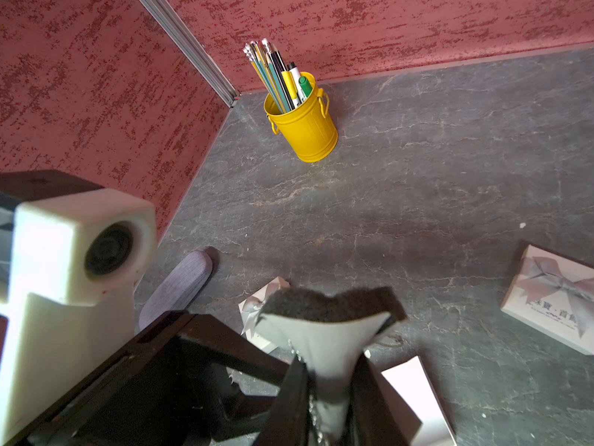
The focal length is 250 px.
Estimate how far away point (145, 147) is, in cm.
59.1
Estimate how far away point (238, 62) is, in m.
0.656
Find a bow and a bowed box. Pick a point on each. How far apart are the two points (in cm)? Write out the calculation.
Bow: pixel (591, 293), depth: about 23.8 cm
Bowed box: pixel (559, 298), depth: about 24.8 cm
Difference in the image plane: about 2.3 cm
Depth difference = 24.8 - 23.8 = 1.0 cm
Distance = sqrt(difference in the image plane^2 + depth difference^2) = sqrt(2.3^2 + 1.0^2) = 2.5 cm
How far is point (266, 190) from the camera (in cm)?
50.6
